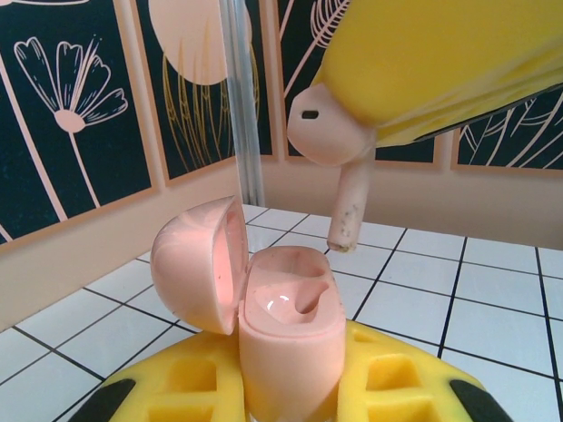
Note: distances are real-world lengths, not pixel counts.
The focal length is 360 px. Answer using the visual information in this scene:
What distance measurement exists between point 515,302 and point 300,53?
1.896 ft

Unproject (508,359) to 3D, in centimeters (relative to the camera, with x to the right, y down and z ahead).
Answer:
(23.0, 15.1, 36.2)

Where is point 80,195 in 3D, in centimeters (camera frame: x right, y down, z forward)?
(-30.2, -2.3, 53.3)

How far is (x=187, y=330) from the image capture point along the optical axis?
441mm

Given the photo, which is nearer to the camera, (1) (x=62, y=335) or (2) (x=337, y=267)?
(1) (x=62, y=335)

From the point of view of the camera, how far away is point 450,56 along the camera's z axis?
5.0cm

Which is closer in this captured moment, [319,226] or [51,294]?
[51,294]

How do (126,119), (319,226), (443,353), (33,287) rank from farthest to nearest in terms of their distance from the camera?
(319,226), (126,119), (33,287), (443,353)

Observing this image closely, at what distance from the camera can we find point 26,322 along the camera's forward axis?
47.7 centimetres

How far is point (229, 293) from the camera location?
78 millimetres

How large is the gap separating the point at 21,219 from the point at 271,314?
1.712 feet

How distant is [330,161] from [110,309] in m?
0.516

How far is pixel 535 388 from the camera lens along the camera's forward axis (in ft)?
1.080

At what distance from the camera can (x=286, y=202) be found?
865 mm

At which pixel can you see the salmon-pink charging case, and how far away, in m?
[291, 339], 0.065 m

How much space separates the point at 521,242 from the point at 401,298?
1.049ft

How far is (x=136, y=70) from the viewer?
59.1 cm

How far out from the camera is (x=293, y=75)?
2.465 feet
